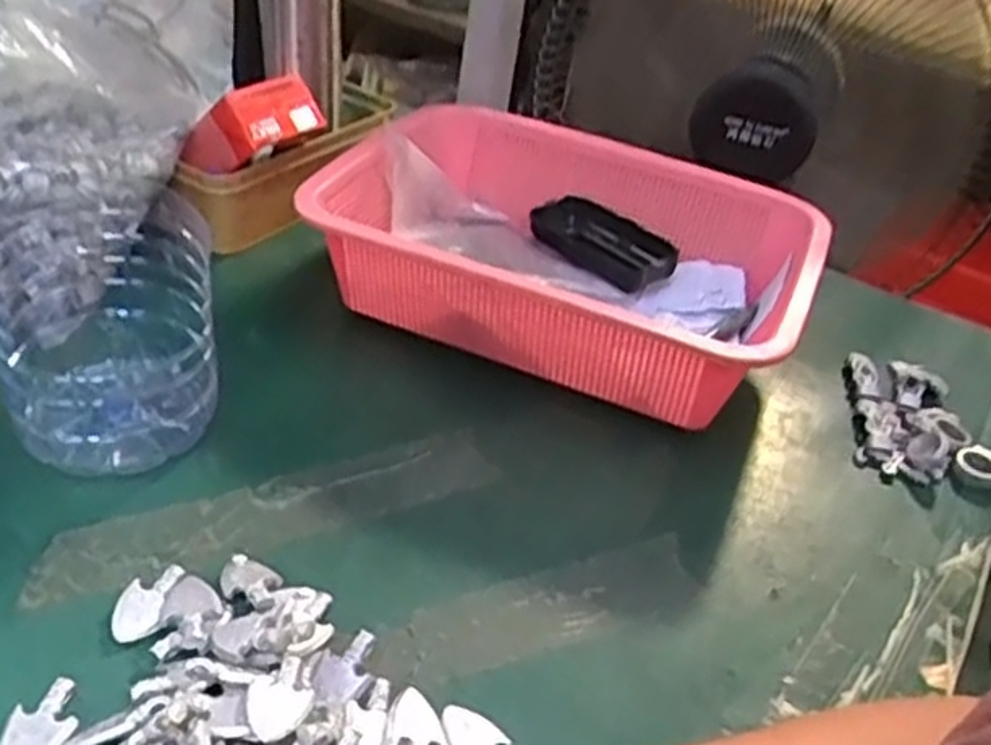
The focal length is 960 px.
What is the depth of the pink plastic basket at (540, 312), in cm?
62.2
